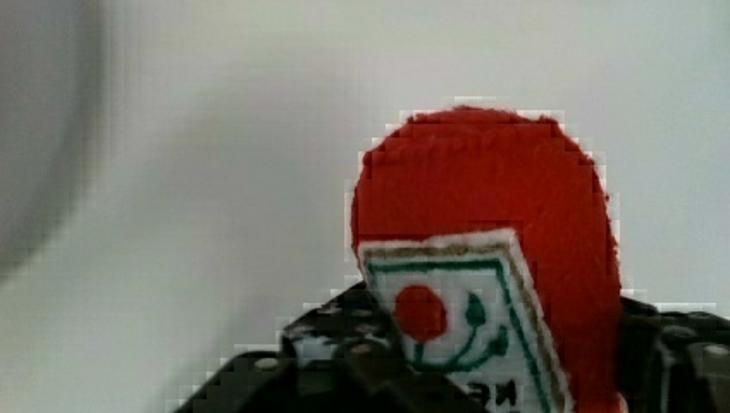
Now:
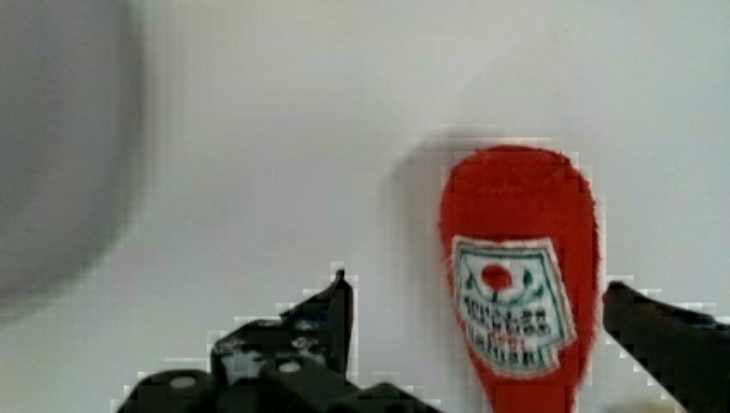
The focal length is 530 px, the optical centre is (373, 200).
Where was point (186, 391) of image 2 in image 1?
on the gripper
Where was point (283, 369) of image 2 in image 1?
on the gripper
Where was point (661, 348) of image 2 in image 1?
on the gripper
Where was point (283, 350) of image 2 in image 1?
on the gripper
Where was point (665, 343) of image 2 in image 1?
on the gripper
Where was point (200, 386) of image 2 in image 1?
on the gripper
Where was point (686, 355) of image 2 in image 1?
on the gripper
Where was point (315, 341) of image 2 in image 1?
on the gripper
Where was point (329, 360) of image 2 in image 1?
on the gripper
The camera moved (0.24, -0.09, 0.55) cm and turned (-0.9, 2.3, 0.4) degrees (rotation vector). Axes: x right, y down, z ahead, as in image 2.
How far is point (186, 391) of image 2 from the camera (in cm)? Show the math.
In image 1: it moves with the camera, so can't triangulate
Estimated depth ≈ 9.2 cm
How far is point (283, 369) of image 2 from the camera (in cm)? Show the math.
In image 1: it moves with the camera, so can't triangulate
Estimated depth ≈ 10.1 cm
